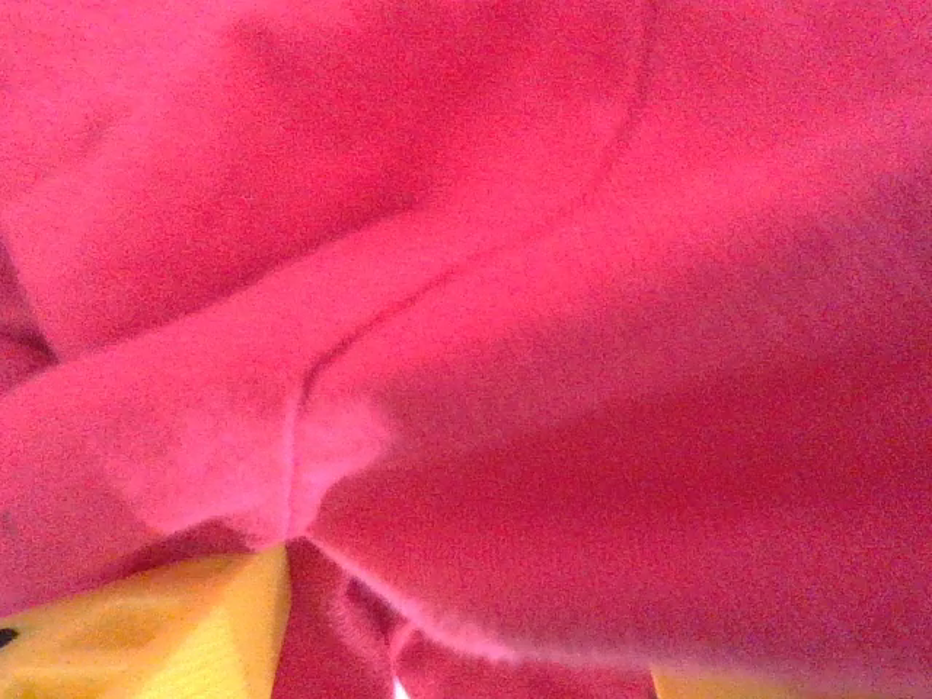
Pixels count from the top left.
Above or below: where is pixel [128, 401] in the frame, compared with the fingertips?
above
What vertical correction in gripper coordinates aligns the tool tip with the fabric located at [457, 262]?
5 centimetres up
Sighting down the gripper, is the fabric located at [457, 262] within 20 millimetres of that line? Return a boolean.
false
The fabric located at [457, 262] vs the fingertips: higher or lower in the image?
higher
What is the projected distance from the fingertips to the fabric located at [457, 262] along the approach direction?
2 centimetres
